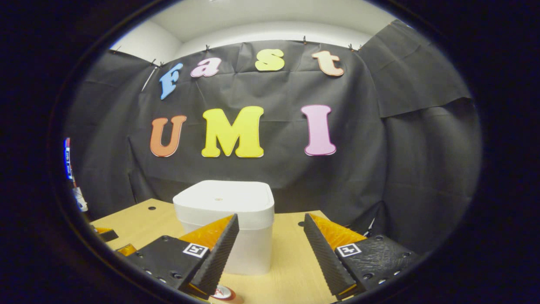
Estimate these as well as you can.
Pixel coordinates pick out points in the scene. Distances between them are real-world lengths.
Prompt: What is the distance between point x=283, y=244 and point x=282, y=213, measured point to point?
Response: Approximately 28.3 cm.

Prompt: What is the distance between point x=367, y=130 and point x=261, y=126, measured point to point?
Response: Approximately 61.1 cm.

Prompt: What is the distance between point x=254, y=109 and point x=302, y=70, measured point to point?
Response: Approximately 43.0 cm.

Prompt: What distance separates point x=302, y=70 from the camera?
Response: Approximately 71.9 cm.

